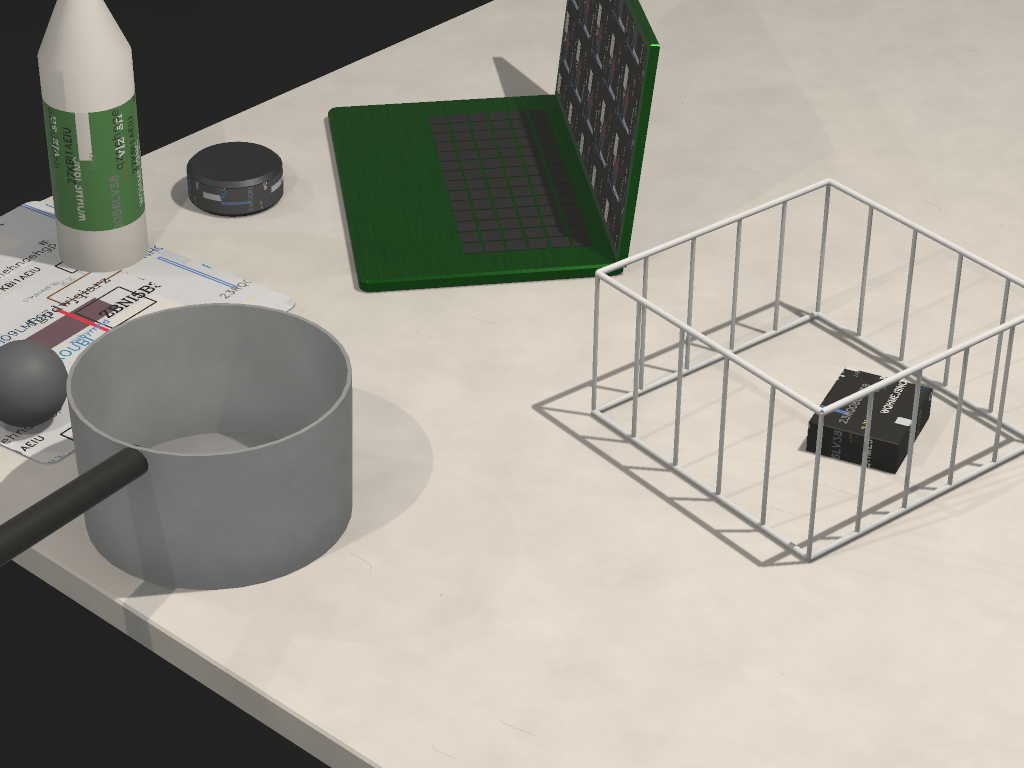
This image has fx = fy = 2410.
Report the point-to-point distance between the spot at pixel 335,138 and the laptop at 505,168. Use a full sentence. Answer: Between the spot at pixel 335,138 and the laptop at 505,168, the distance is 0.17 m.
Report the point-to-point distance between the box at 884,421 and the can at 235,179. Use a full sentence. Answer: Between the box at 884,421 and the can at 235,179, the distance is 0.64 m.
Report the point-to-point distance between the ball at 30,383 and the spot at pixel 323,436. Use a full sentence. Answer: Between the ball at 30,383 and the spot at pixel 323,436, the distance is 0.27 m.
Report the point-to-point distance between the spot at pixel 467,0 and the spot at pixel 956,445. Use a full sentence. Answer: Between the spot at pixel 467,0 and the spot at pixel 956,445, the distance is 2.60 m.
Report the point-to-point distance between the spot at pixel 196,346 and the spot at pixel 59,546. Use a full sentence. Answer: Between the spot at pixel 196,346 and the spot at pixel 59,546, the distance is 0.18 m.
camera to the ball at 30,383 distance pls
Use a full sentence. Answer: The distance between the lens and the ball at 30,383 is 1.80 m.
